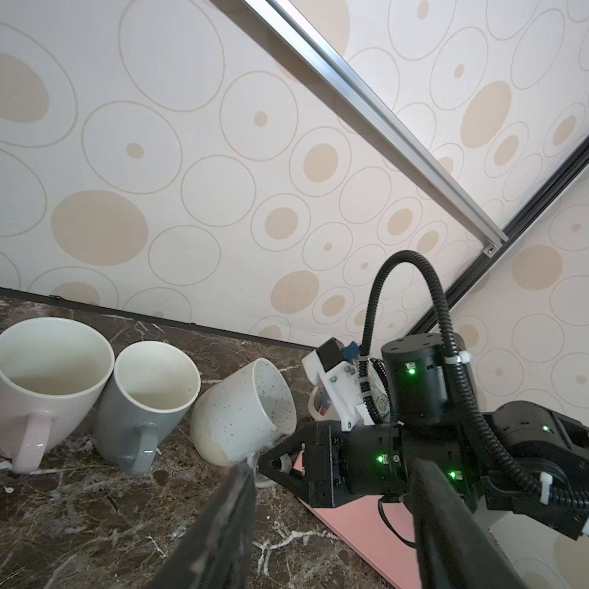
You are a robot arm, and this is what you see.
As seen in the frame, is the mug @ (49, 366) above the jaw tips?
yes

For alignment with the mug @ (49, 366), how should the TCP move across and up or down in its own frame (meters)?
left by 0.256 and down by 0.102

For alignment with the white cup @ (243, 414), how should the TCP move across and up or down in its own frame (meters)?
left by 0.089 and down by 0.168

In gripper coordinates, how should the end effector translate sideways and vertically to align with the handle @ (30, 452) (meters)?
left by 0.213 and down by 0.110

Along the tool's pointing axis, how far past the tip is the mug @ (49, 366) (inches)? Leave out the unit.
7.2

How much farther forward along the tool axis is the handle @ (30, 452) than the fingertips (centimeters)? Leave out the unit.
10.2

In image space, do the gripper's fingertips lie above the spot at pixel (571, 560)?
yes

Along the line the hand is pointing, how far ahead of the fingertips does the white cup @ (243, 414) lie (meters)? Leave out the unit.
0.193

